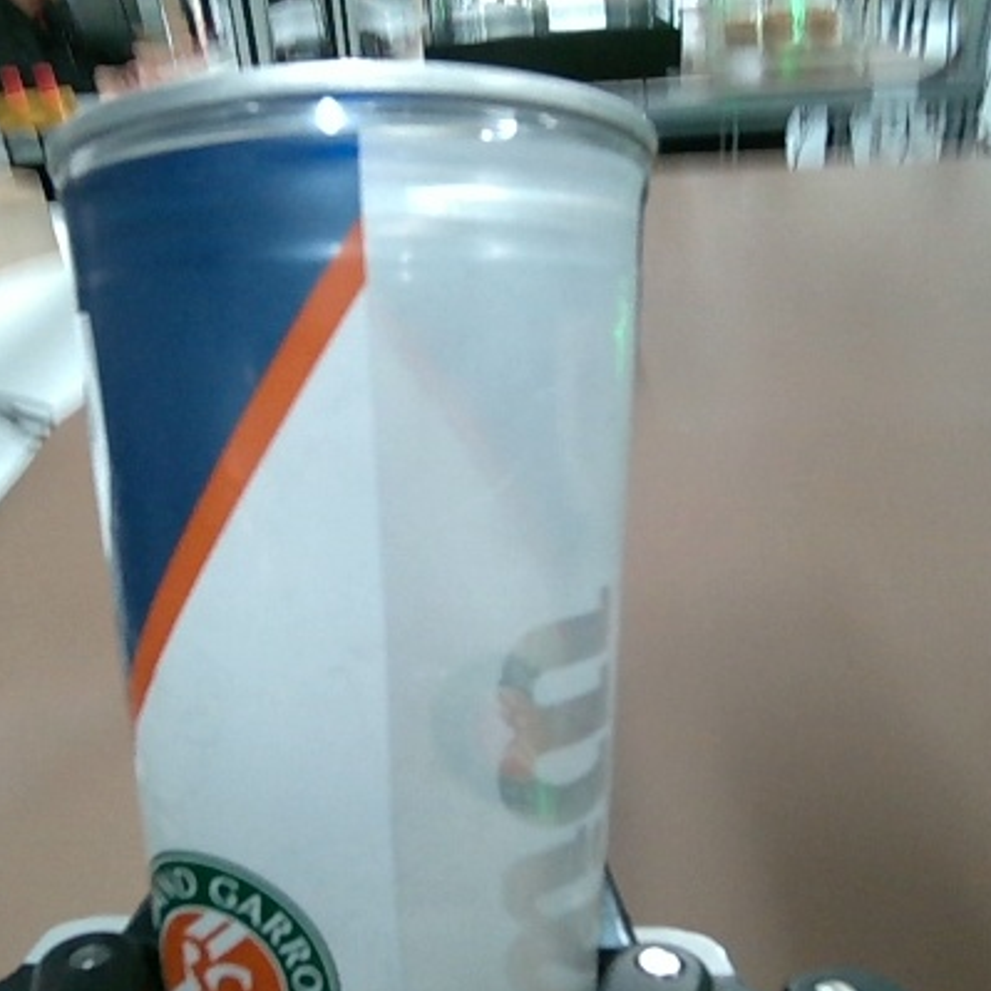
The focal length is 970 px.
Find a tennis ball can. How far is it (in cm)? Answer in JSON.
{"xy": [361, 612], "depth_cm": 9.6}
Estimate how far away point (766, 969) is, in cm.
34.1
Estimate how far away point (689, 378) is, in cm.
75.7
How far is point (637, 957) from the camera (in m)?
0.12
